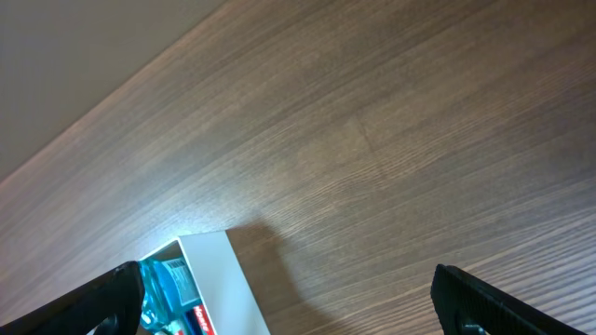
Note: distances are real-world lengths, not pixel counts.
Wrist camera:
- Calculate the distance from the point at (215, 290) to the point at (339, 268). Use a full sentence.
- Measured in 3D, the distance from the point at (215, 290) to the point at (339, 268) is 0.152 metres.
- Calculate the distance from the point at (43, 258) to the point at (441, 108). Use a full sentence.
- Measured in 3D, the distance from the point at (43, 258) to the point at (441, 108) is 0.724 metres.
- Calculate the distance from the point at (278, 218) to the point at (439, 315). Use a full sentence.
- Measured in 3D, the distance from the point at (278, 218) to the point at (439, 315) is 0.331 metres.
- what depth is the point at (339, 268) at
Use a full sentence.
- The point at (339, 268) appears at a camera distance of 0.381 metres.
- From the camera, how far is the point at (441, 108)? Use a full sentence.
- The point at (441, 108) lies at roughly 0.365 metres from the camera.
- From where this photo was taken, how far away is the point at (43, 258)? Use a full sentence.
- The z-distance from the camera to the point at (43, 258) is 0.564 metres.
